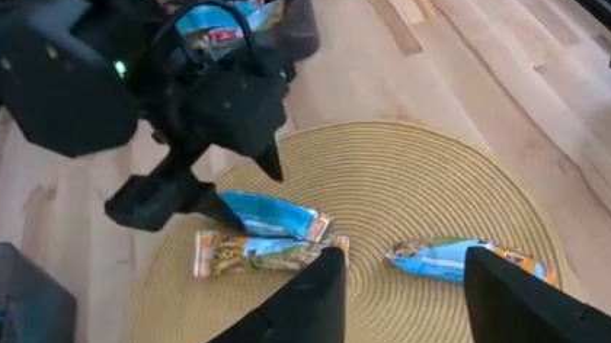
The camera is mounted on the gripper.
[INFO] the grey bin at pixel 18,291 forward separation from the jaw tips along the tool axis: 21.9 cm
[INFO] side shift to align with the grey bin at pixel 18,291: 28.5 cm to the left
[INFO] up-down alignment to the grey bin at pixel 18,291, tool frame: 14.7 cm down
